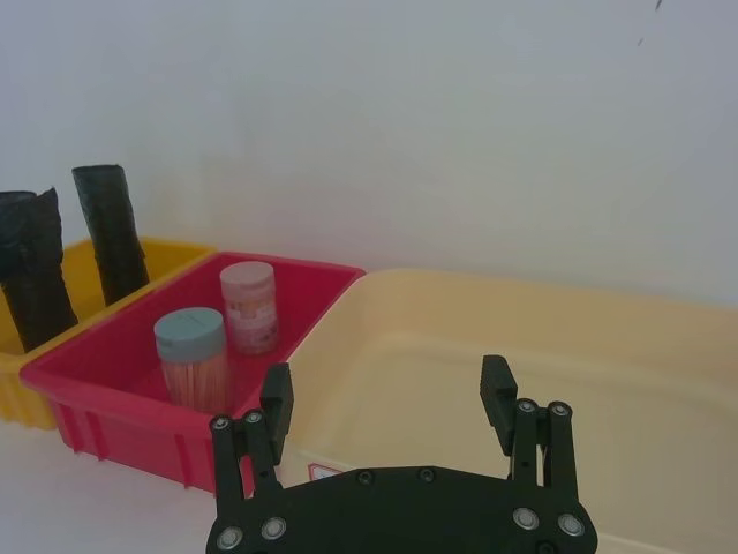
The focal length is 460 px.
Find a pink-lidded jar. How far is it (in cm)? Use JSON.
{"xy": [247, 282], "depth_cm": 40.5}
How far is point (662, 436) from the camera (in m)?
0.341
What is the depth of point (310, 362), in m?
0.337
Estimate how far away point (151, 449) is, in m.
0.298
